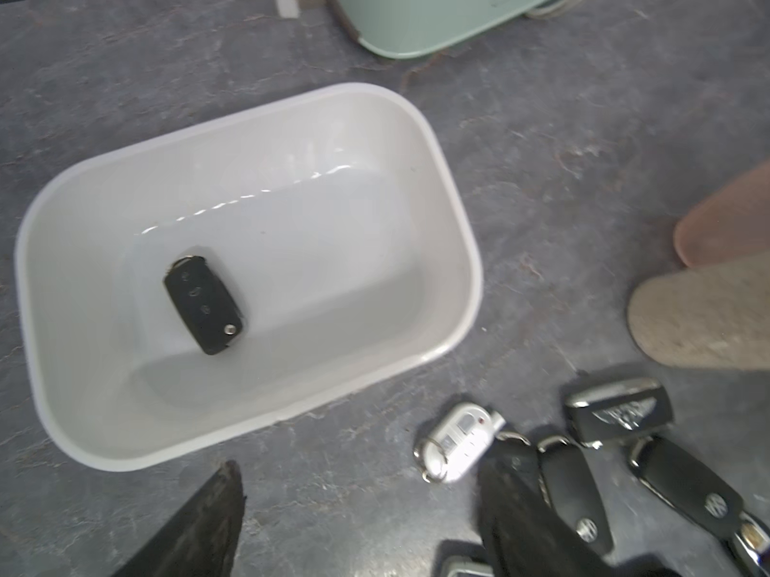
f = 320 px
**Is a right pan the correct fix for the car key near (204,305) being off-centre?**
no

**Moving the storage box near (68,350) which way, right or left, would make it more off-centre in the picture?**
left

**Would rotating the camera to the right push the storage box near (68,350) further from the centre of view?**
yes

